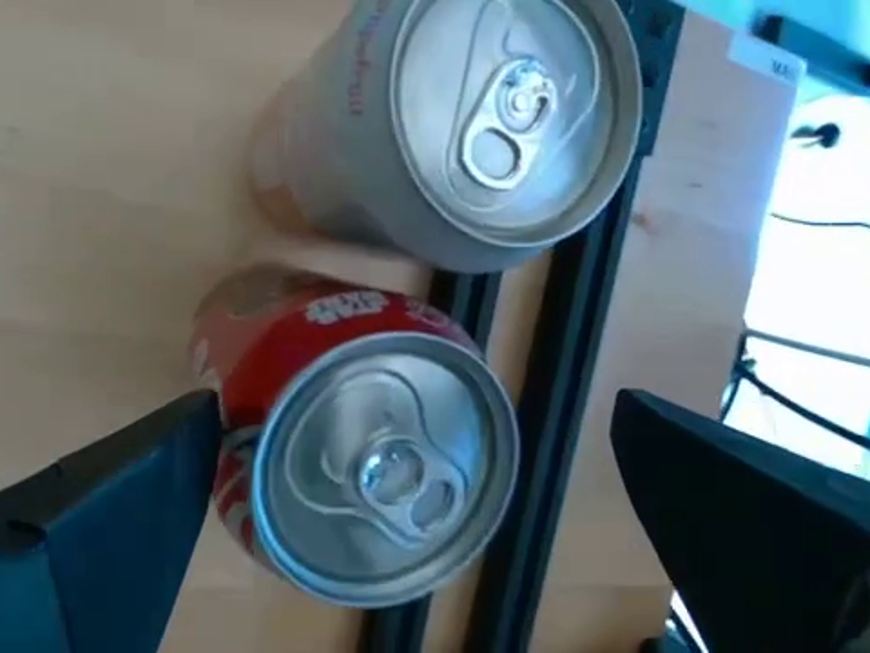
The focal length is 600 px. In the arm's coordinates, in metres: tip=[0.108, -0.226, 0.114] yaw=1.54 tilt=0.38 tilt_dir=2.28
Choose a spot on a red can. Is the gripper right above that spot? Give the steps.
Red can: pixel (372, 467)
Spot straight below the gripper: (411, 417)
Gap right in the picture ≈ -0.009 m
Gap up in the picture ≈ -0.009 m
Picture right, in the arm's axes = (cos(yaw), sin(yaw)) = (cos(1.54), sin(1.54)) = (0.031, 1.000)
Picture up, in the arm's axes = (-sin(yaw), cos(yaw)) = (-1.000, 0.031)
Move = gap right × picture right + gap up × picture up = -0.009 × (0.031, 1.000) + (-0.009) × (-1.000, 0.031) = (0.009, -0.009) m
Target = tip + move = (0.108, -0.226) + (0.009, -0.009) = (0.117, -0.235) m
Length of the move = √(0.009² + (-0.009)²) = 0.013 m
Lined up (within 0.02 m)? 0.013 < 0.02, so yes
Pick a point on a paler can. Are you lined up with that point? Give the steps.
Paler can: pixel (502, 111)
Spot straight below the gripper: (411, 417)
Gap right in the picture ≈ 0.019 m
Gap up in the picture ≈ 0.062 m
Picture right, in the arm's axes = (cos(yaw), sin(yaw)) = (cos(1.54), sin(1.54)) = (0.031, 1.000)
Picture up, in the arm's axes = (-sin(yaw), cos(yaw)) = (-1.000, 0.031)
Move = gap right × picture right + gap up × picture up = 0.019 × (0.031, 1.000) + 0.062 × (-1.000, 0.031) = (-0.061, 0.021) m
Target = tip + move = (0.108, -0.226) + (-0.061, 0.021) = (0.047, -0.205) m
Length of the move = √((-0.061)² + 0.021²) = 0.065 m
Lined up (within 0.02 m)? 0.065 ≥ 0.02, so no
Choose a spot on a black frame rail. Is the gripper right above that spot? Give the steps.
Black frame rail: pixel (568, 363)
Spot straight below the gripper: (411, 417)
Gap right in the picture ≈ 0.112 m
Gap up in the picture ≈ -0.012 m (as if seen from straight overhead; perspective puts the point's pixel above the landing spot)
Picture right, in the arm's axes = (cos(yaw), sin(yaw)) = (cos(1.54), sin(1.54)) = (0.031, 1.000)
Picture up, in the arm's axes = (-sin(yaw), cos(yaw)) = (-1.000, 0.031)
Move = gap right × picture right + gap up × picture up = 0.112 × (0.031, 1.000) + (-0.012) × (-1.000, 0.031) = (0.015, 0.112) m
Target = tip + move = (0.108, -0.226) + (0.015, 0.112) = (0.123, -0.114) m
Length of the move = √(0.015² + 0.112²) = 0.113 m
Lined up (within 0.02 m)? 0.113 ≥ 0.02, so no
